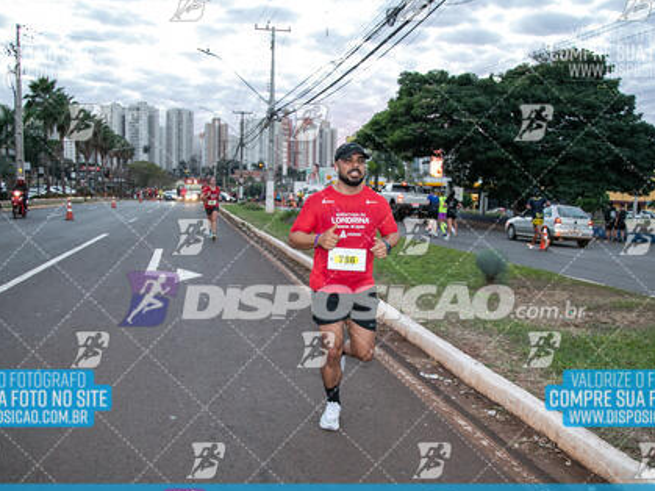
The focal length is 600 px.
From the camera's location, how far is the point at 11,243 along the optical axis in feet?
49.8

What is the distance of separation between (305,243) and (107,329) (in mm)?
3540

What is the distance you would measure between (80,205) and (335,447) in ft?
164

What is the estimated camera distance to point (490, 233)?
30.2 m

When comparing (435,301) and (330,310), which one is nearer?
(330,310)

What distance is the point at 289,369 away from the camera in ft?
18.4

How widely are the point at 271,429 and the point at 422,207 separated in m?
29.3

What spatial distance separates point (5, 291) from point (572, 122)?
37.6 m

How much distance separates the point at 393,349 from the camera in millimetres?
6642

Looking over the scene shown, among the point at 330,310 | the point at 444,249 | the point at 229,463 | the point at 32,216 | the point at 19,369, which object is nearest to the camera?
the point at 229,463

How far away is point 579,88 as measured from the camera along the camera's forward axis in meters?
39.6

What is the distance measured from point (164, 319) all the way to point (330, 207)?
3.91 m

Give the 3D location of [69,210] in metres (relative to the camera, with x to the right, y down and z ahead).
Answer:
(-11.40, -1.55, 26.41)

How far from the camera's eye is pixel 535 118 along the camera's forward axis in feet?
125

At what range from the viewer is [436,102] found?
39031 millimetres

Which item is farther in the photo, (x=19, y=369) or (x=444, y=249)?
(x=444, y=249)

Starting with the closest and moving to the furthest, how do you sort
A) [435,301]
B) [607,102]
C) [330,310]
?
[330,310]
[435,301]
[607,102]

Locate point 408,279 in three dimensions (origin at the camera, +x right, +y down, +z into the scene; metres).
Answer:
(1.48, 0.61, 10.81)

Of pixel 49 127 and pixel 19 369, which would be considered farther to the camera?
pixel 49 127

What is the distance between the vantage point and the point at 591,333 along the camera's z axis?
6.98 m

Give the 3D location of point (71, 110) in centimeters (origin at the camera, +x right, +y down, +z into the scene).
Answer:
(-2576, -1357, 6029)

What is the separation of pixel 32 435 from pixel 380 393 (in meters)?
2.69

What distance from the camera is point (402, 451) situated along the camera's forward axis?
3904 mm
